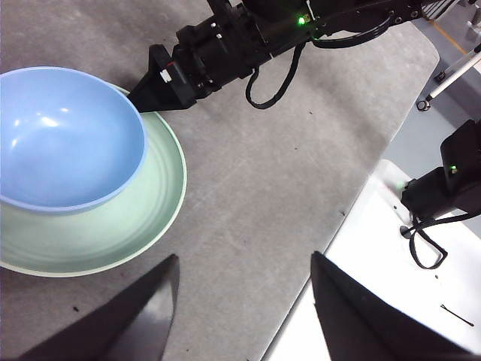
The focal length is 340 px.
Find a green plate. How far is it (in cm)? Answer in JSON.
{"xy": [92, 241], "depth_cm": 29.4}
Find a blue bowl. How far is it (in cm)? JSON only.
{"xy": [74, 138], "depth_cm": 30.6}
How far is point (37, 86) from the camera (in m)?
0.276
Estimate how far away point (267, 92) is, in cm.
49.2
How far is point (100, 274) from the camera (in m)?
0.297
